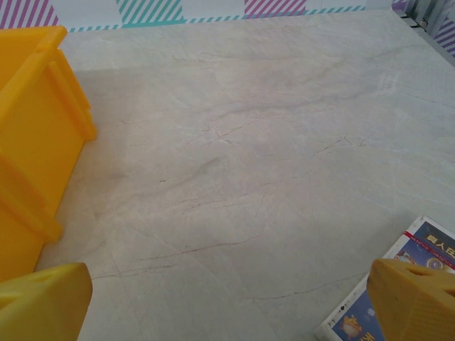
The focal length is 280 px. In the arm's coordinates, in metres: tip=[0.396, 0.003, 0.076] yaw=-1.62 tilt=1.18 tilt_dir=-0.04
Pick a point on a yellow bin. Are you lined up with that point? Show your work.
Yellow bin: pixel (46, 124)
Spot straight below the gripper: (232, 323)
Offset right in the picture ≈ -0.113 m
Offset up in the picture ≈ 0.103 m
Picture right, in the arm's axes = (cos(yaw), sin(yaw)) = (cos(-1.62), sin(-1.62)) = (-0.049, -0.999)
Picture up, in the arm's axes = (-sin(yaw), cos(yaw)) = (0.999, -0.049)
Move = offset right × picture right + offset up × picture up = -0.113 × (-0.049, -0.999) + 0.103 × (0.999, -0.049) = (0.108, 0.108) m
New position = tip + move = (0.396, 0.003) + (0.108, 0.108) = (0.504, 0.111) m
Distance to move = √(0.108² + 0.108²) = 0.153 m
Lined up (within 0.02 m)? 0.153 ≥ 0.02, so no
